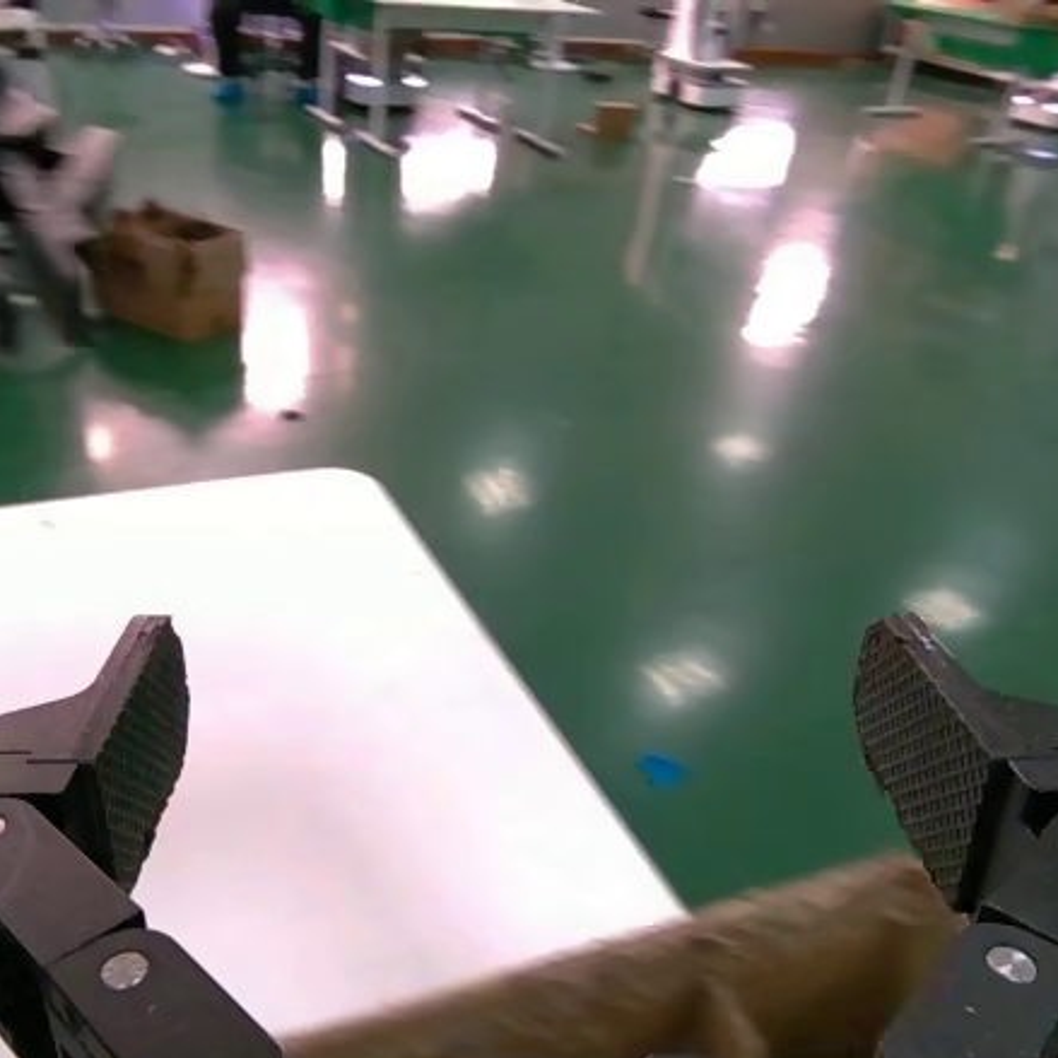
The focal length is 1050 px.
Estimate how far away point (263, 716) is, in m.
0.763
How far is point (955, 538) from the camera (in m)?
2.025
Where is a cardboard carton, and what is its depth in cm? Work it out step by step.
Pixel: (167, 259)
Endpoints: (151, 328), (189, 216)
Span in pixels = sqrt((189 - 151)^2 + (328 - 216)^2) = 118 px
Real span ≈ 28.6 cm
Distance from the camera = focal length * real span / span in pixels = 1050 * 28.6 / 118 = 254.5 cm
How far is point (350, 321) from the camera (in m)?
2.680
